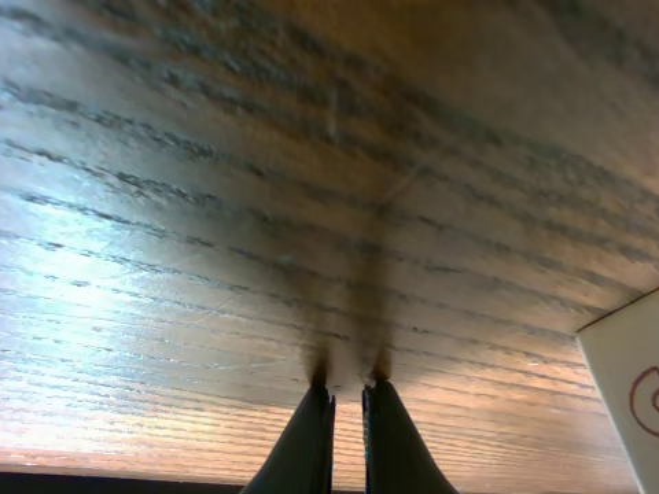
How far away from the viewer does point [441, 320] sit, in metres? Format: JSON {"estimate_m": 0.073}
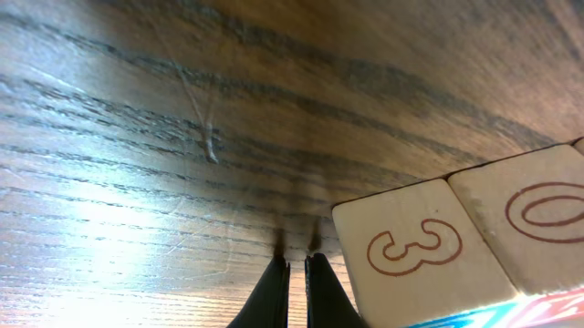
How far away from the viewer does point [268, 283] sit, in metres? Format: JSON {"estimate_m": 0.072}
